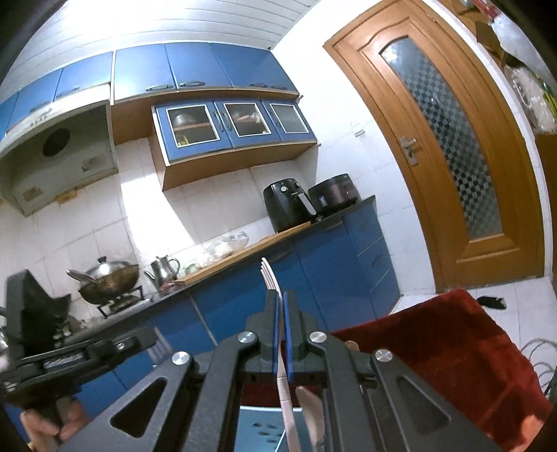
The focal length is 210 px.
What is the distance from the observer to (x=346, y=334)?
37.7 cm

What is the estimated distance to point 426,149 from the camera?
93.2 centimetres

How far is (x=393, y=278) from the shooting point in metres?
1.360

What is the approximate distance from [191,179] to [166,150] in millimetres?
324

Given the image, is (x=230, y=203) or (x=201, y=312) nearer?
(x=201, y=312)

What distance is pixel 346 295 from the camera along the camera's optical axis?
1047 millimetres

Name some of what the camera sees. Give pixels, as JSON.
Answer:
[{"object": "pale fork", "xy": [270, 276]}]

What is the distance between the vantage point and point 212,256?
0.916 metres

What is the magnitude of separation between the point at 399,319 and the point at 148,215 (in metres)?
1.229

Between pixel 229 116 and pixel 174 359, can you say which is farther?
pixel 229 116

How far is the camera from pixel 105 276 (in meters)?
0.580

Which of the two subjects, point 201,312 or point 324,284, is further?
point 324,284

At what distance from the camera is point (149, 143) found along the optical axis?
41.92 inches

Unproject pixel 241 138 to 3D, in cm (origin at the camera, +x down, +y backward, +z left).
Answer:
(-58.2, -109.7, 21.1)

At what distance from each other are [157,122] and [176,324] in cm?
96.3

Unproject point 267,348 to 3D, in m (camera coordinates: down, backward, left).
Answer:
(0.043, -0.079, 0.005)

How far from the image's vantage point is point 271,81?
1230 mm

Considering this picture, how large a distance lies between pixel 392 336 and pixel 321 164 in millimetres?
1468
